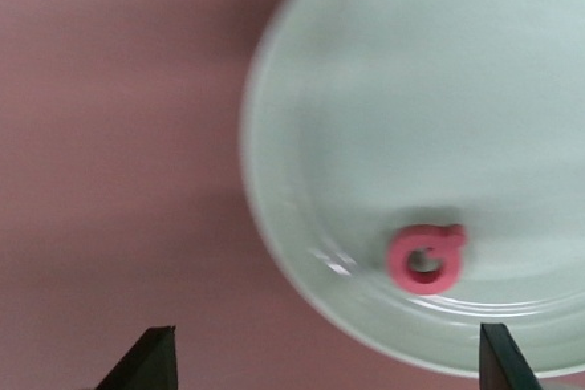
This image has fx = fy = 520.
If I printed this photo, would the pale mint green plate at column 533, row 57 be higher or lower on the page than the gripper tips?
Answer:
higher
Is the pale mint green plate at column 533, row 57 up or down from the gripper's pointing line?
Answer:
up
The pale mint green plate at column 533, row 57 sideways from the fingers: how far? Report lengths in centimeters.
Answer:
7.7 cm right
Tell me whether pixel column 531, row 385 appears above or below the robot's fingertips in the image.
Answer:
below
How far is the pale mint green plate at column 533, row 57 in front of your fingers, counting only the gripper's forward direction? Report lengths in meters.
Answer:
0.041 m
